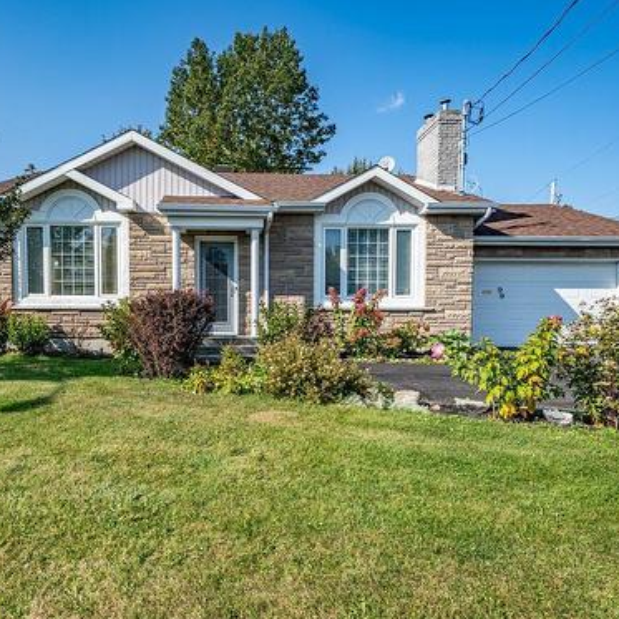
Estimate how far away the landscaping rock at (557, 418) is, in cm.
584.0
